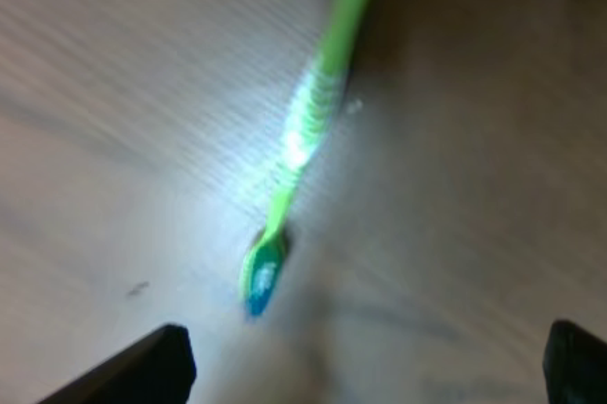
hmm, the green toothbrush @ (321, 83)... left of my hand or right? left
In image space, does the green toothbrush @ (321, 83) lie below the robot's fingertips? no
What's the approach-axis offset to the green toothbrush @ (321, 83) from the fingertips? ~71 mm
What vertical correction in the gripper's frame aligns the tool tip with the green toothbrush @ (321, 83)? up by 39 mm
